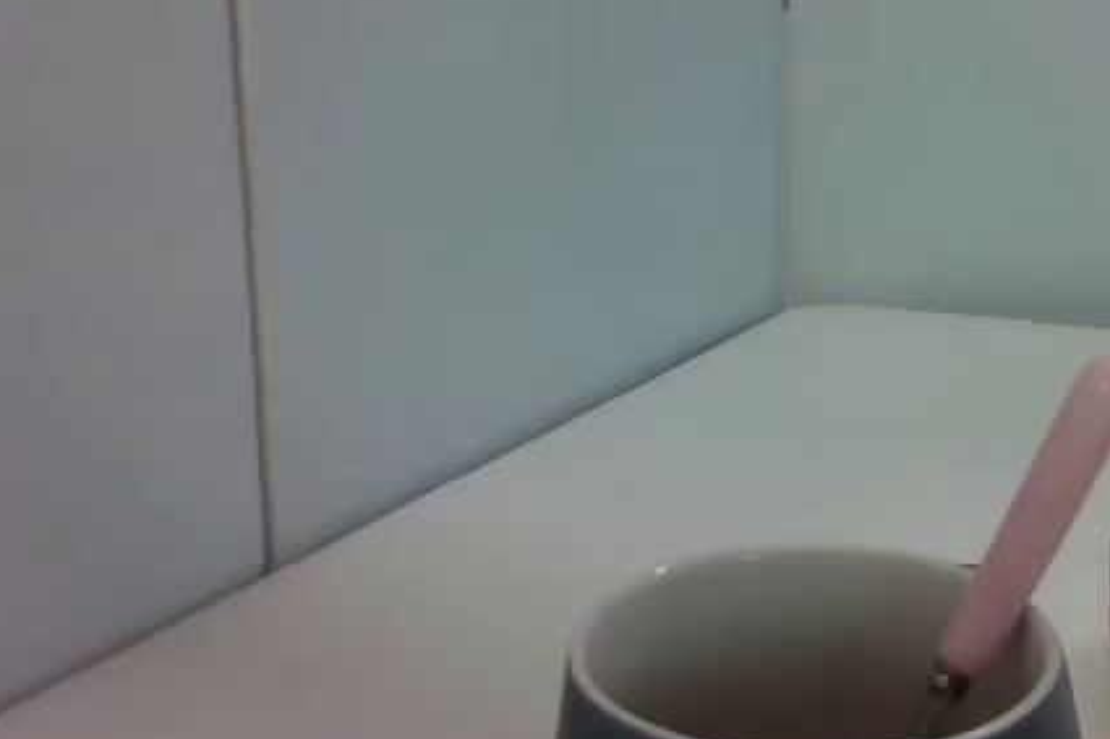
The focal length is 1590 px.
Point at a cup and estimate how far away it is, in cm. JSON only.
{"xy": [816, 732], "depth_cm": 26.8}
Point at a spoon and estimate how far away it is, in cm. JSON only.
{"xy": [1051, 510], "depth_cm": 25.7}
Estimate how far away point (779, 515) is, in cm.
54.0
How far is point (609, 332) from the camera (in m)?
0.668
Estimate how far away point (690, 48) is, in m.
0.715
